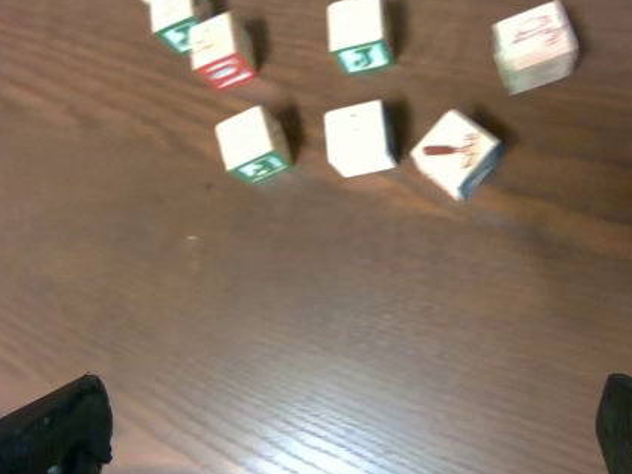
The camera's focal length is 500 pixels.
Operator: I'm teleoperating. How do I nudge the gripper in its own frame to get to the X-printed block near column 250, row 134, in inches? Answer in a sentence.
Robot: Seen from the gripper's frame, the fingertips reach the X-printed block near column 250, row 134 by moving 2.2 in to the left, 0.3 in up and 8.1 in forward.
